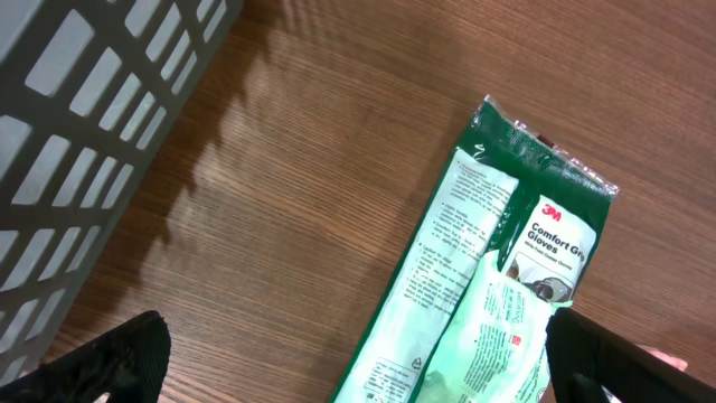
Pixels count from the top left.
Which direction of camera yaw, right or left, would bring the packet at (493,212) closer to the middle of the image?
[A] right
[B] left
[A] right
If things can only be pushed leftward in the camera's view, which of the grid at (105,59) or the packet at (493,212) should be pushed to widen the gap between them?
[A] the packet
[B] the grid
[B] the grid
